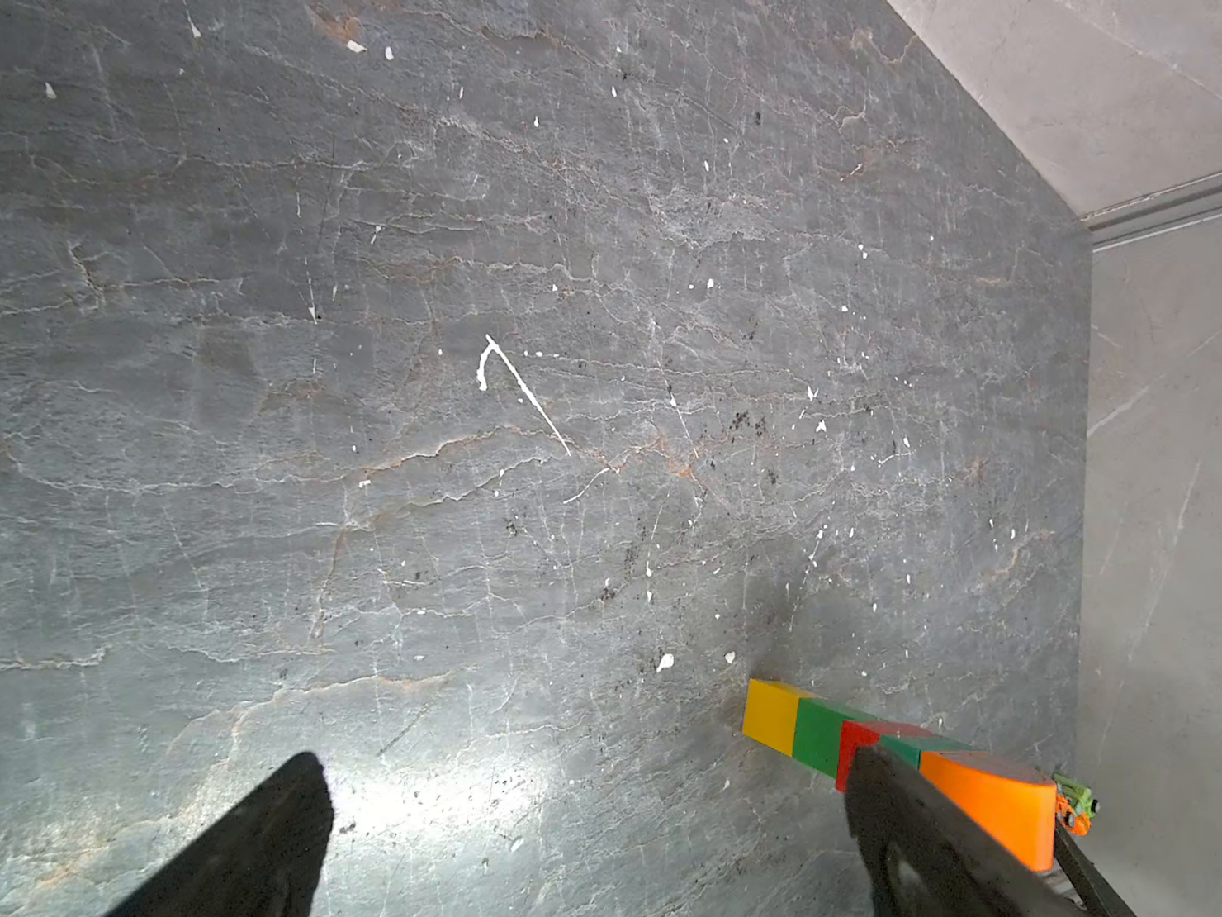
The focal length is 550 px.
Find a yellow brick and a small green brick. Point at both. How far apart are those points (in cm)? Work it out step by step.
Yellow brick: at (774, 700), depth ≈ 33.5 cm
Small green brick: at (818, 731), depth ≈ 30.2 cm
Offset across the image ≈ 1.4 cm
Depth offset = 33.5 - 30.2 = 3.3 cm
Distance = √(offset across the image² + depth offset²) = √(1.4² + 3.3²) = 3.6 cm
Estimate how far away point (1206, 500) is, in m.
0.61
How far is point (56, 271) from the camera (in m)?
0.19
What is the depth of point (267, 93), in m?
0.22
